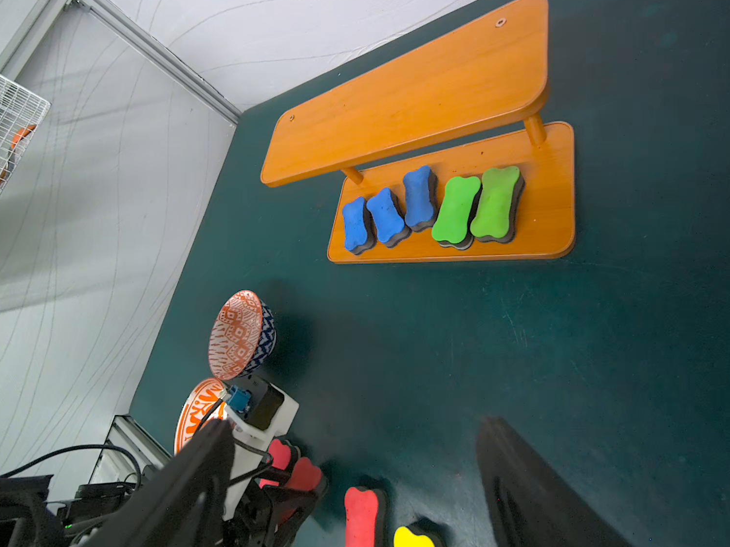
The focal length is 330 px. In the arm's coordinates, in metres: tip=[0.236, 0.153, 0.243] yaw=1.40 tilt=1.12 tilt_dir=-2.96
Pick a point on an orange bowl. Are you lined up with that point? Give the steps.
Orange bowl: pixel (238, 334)
Spot straight below the gripper: (525, 463)
Gap right in the image: about -0.332 m
Gap up in the image: about 0.149 m
Image right, in the arm's axes = (cos(yaw), sin(yaw)) = (cos(1.40), sin(1.40)) = (0.170, 0.985)
Image up, in the arm's axes = (-sin(yaw), cos(yaw)) = (-0.985, 0.170)
Move = gap right * image right + gap up * image up = -0.332 * (0.170, 0.985) + 0.149 * (-0.985, 0.170) = (-0.203, -0.302) m
Target = tip + move = (0.236, 0.153) + (-0.203, -0.302) = (0.033, -0.149) m
Distance to move = sqrt((-0.203)^2 + (-0.302)^2) = 0.364 m
Lined up (within 0.02 m)? 0.364 >= 0.02, so no
